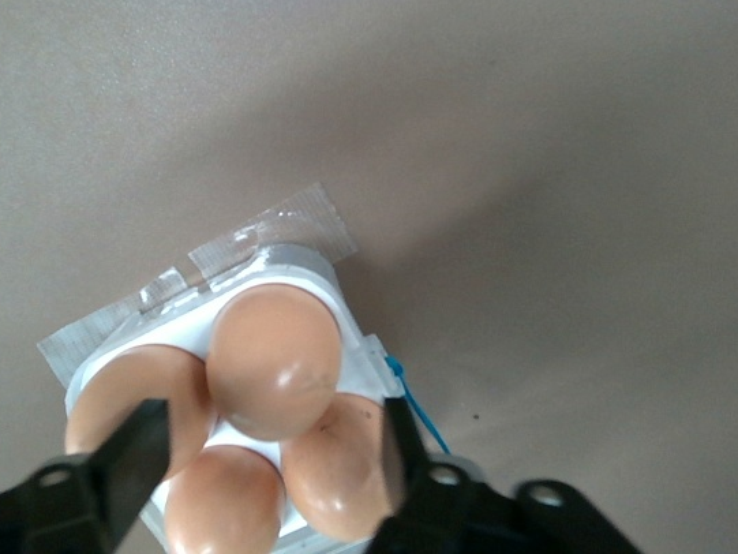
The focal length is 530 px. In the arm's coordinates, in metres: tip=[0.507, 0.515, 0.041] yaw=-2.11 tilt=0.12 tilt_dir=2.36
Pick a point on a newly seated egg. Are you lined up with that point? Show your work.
Newly seated egg: at (276, 358)
Spot straight below the gripper: (275, 420)
Error right in the picture ≈ 0.001 m
Error up in the picture ≈ 0.025 m
Picture right, in the arm's axes = (cos(yaw), sin(yaw)) = (cos(-2.11), sin(-2.11)) = (-0.513, -0.858)
Picture up, in the arm's axes = (-sin(yaw), cos(yaw)) = (0.858, -0.513)
Move = error right × picture right + error up × picture up = 0.001 × (-0.513, -0.858) + 0.025 × (0.858, -0.513) = (0.021, -0.014) m
Goal = tip + move = (0.507, 0.515) + (0.021, -0.014) = (0.528, 0.501) m
Distance to move = √(0.021² + (-0.014)²) = 0.025 m
Lined up (within 0.02 m)? 0.025 ≥ 0.02, so no
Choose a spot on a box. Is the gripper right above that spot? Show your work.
Box: at (278, 276)
Spot straight below the gripper: (275, 420)
Error right in the picture ≈ 0.000 m
Error up in the picture ≈ 0.042 m
Picture right, in the arm's axes = (cos(yaw), sin(yaw)) = (cos(-2.11), sin(-2.11)) = (-0.513, -0.858)
Picture up, in the arm's axes = (-sin(yaw), cos(yaw)) = (0.858, -0.513)
Move = error right × picture right + error up × picture up = 0.000 × (-0.513, -0.858) + 0.042 × (0.858, -0.513) = (0.036, -0.022) m
Goal = tip + move = (0.507, 0.515) + (0.036, -0.022) = (0.543, 0.493) m
Distance to move = √(0.036² + (-0.022)²) = 0.042 m
Lined up (within 0.02 m)? 0.042 ≥ 0.02, so no
